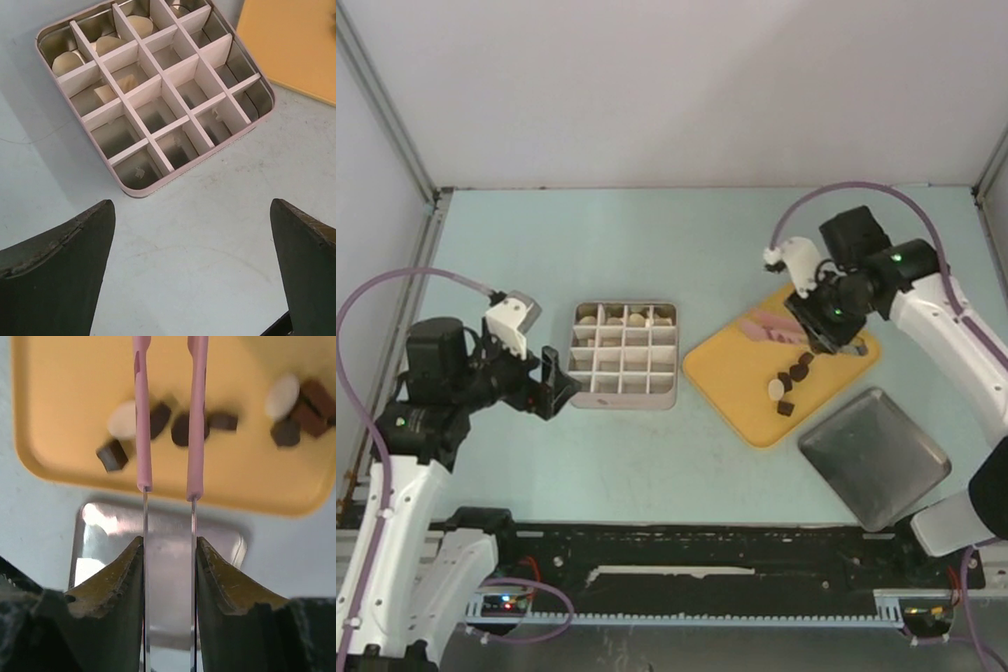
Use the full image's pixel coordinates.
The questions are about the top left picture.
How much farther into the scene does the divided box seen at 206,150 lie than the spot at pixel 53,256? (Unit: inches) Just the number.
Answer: 8.6
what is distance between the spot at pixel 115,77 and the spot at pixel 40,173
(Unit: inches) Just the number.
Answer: 5.1
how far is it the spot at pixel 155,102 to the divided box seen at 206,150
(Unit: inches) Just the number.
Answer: 3.4
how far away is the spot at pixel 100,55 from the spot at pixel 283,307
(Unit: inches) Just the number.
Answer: 13.3
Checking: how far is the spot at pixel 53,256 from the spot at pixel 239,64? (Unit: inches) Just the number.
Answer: 12.0
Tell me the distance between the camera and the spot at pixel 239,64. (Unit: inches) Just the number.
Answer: 13.1
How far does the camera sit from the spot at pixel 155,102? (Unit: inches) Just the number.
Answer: 13.5
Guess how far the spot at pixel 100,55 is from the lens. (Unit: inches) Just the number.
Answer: 12.8
